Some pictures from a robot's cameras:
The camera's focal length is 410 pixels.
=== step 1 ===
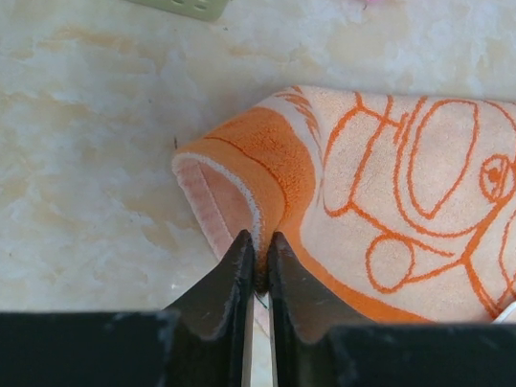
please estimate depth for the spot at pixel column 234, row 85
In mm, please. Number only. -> 303
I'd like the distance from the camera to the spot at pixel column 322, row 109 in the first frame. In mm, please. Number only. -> 295
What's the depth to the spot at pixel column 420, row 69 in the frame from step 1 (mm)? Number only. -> 341
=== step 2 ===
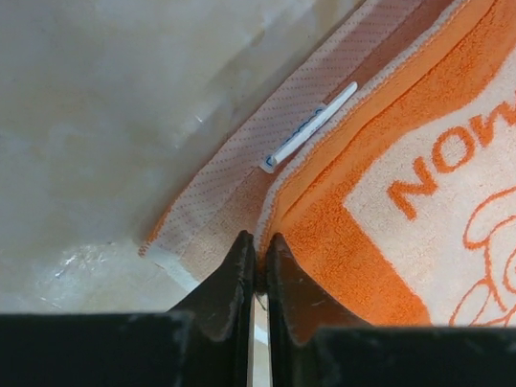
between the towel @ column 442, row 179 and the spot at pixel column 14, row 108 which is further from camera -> towel @ column 442, row 179
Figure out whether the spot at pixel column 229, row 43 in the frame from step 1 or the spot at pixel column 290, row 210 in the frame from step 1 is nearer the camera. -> spot at pixel column 290, row 210 in the frame from step 1
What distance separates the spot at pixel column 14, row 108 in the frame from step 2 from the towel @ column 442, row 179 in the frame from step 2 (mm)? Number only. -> 192
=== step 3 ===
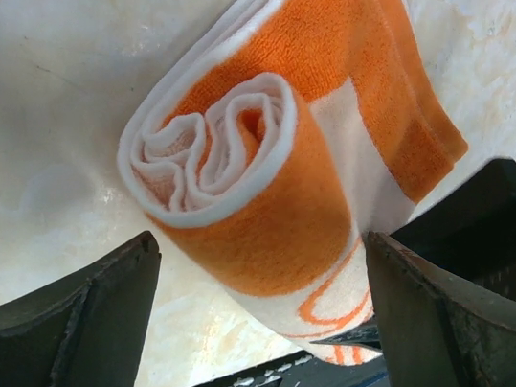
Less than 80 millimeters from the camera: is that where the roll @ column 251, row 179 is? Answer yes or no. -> No.
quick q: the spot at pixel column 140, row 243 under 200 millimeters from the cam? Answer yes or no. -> Yes.
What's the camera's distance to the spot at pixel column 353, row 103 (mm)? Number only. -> 214
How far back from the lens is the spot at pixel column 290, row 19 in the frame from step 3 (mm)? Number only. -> 173
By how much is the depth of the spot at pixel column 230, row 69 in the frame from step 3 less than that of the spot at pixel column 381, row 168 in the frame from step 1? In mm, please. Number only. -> 149
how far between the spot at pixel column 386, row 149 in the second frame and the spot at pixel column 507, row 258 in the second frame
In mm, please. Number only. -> 160
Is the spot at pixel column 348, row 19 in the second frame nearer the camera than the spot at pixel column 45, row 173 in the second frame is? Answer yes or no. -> No.
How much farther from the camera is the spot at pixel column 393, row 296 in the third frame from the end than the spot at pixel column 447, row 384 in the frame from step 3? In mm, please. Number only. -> 244
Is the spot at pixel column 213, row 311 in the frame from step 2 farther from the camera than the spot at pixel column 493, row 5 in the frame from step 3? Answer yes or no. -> No.
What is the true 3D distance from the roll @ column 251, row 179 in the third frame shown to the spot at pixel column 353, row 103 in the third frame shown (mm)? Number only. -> 109
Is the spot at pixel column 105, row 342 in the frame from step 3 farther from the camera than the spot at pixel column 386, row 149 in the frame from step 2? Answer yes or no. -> No.
